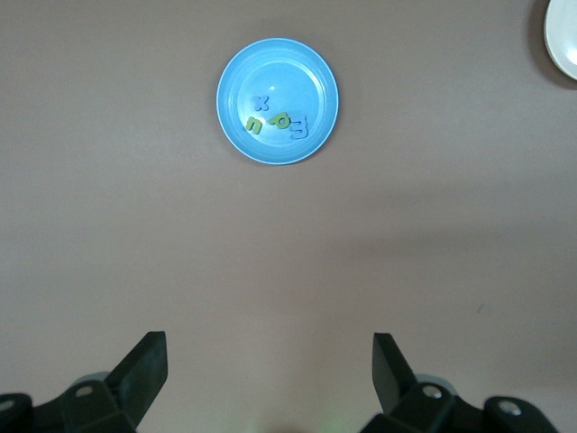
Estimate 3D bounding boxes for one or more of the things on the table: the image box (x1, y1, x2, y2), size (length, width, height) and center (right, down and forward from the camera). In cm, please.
- blue plate: [216, 38, 338, 164], [19.5, 19.4, 2.0], [-1.8, -18.9, 58.4] cm

